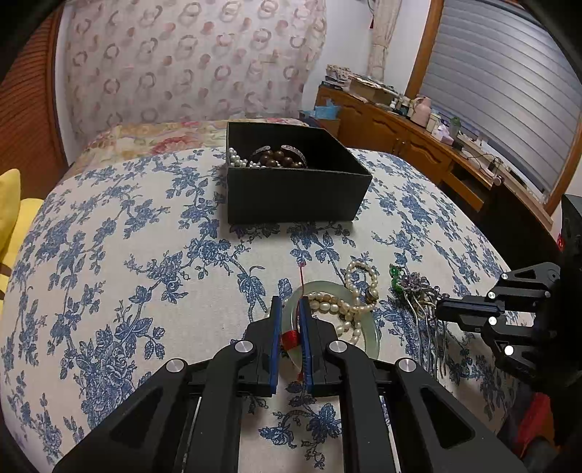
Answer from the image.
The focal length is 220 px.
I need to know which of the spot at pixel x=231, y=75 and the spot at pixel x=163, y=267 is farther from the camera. spot at pixel x=231, y=75
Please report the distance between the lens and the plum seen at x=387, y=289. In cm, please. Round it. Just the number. not in view
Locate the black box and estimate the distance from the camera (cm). x=291, y=182, 17 cm
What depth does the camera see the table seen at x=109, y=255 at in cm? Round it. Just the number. 14
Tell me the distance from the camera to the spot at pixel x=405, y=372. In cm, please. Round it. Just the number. 6
